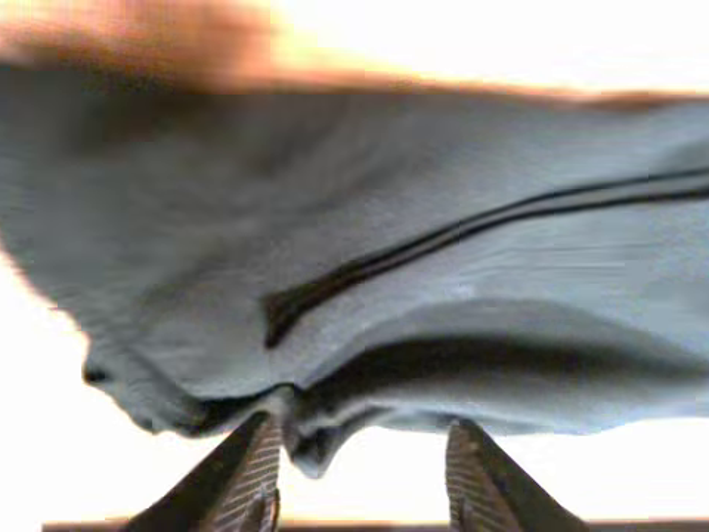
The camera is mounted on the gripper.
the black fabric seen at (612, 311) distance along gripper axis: 107 millimetres
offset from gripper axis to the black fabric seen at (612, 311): right by 107 millimetres and down by 36 millimetres
